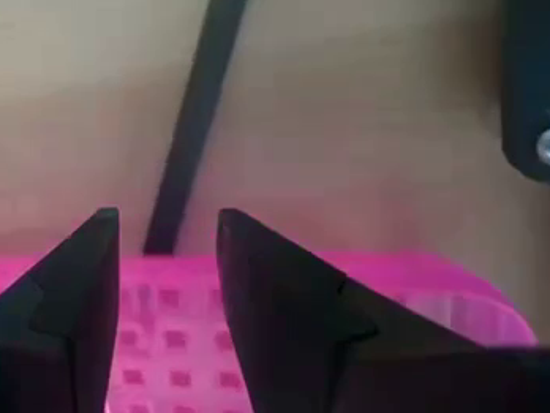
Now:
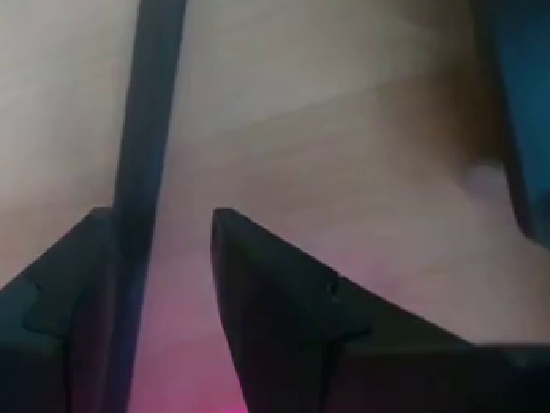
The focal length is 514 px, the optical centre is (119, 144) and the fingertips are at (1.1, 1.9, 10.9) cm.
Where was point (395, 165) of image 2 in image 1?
[423, 91]
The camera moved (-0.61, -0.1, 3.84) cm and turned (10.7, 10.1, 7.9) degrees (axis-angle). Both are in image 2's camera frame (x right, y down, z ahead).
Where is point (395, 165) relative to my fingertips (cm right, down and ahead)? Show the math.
In image 1: (423, 91)
Lens distortion: small
With the camera's turn undone = (423, 91) rotated by (-10.7, -10.1, -7.9) degrees = (307, 156)
Shift in x = 307 - 395 = -88 px
Pixels from centre = 307 - 119 = 188 px
Depth = (focal length * move right - pixels from centre * move ahead) / shift = (514 * (-0.61) - 188 * 3.84) / (-88) = (-313.54 - 721.92) / (-88) = -1035.46 / (-88) = 11.8 cm
Right of the camera = (x - centre x) * depth / focal length = (395 - 119) * 11.8 / 514 = 6.3 cm
Down from the camera = (y - centre y) * depth / focal length = (165 - 144) * 11.8 / 514 = 0.5 cm
From the fingertips = (right, down, depth) - fingertips = (6.3, 0.5, 11.8) - (1.1, 1.9, 10.9) = (5.2, -1.4, 0.9) cm
Between the fingers? no
